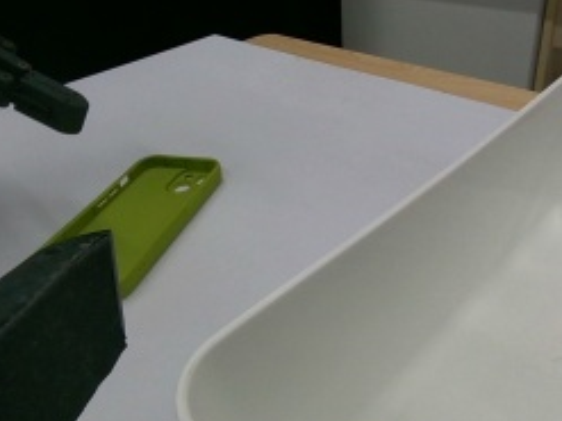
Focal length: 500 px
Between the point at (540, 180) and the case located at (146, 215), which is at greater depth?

case located at (146, 215)

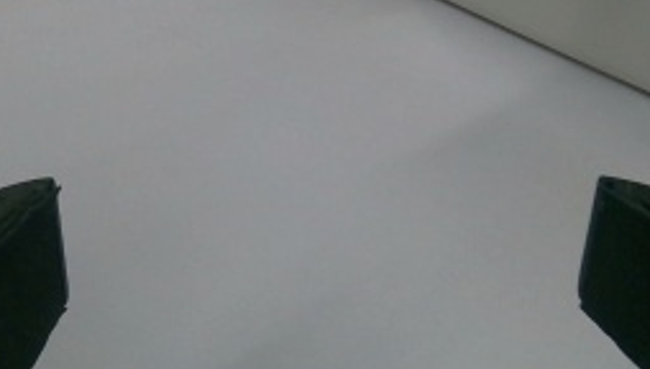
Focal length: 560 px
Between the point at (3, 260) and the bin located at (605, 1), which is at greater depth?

bin located at (605, 1)

